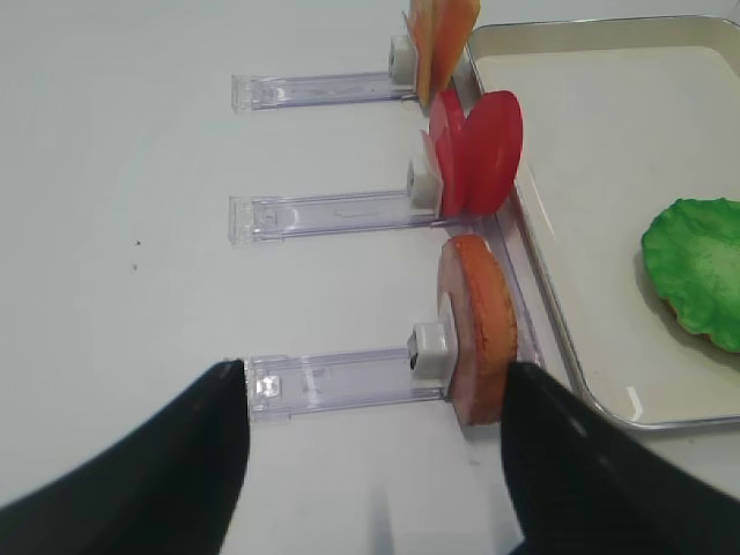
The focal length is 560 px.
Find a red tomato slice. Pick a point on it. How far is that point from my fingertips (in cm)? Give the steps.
Where the fingertips would meet: at (376, 382), depth ~ 12.1 cm
Red tomato slice: at (494, 127), depth ~ 34.1 cm
Forward = object depth - fingertip depth = 34.1 - 12.1 = 22.0 cm
Right of the fingertips ~ 7.3 cm
Down from the fingertips ~ -10.2 cm
Straight-line distance = sqrt(forward**2 + right**2 + down**2) = sqrt(22.0**2 + 7.3**2 + (-10.2)**2) = 25.3 cm
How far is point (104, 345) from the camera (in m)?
0.34
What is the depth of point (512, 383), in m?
0.11
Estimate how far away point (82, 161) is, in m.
0.43
